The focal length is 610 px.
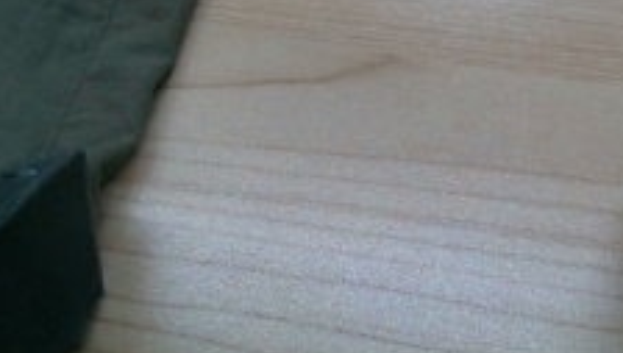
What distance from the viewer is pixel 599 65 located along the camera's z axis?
10.8 cm

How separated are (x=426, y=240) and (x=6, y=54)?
78 mm

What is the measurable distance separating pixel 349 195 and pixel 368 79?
0.023 meters

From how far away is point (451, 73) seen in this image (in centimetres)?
11.0

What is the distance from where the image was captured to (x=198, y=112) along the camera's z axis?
0.110 metres

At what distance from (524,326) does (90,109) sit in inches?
3.00

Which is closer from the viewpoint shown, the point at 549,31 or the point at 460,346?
the point at 460,346

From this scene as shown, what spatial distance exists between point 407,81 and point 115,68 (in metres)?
0.051

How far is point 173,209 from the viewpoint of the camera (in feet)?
0.338

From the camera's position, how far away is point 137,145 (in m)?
0.104

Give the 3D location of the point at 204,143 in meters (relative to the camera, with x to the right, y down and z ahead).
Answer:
(-0.019, -0.006, 0.107)

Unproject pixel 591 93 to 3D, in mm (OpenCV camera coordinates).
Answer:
(51, -15, 106)

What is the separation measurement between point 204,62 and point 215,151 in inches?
0.74

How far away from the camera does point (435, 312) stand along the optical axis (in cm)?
9.4

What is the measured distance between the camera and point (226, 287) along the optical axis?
9.7cm

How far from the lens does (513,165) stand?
102 millimetres

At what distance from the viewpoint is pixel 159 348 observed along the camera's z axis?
9.5cm

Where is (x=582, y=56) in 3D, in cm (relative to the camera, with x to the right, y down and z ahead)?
(5.1, -2.2, 10.9)

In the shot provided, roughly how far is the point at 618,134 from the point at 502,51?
1.01 inches
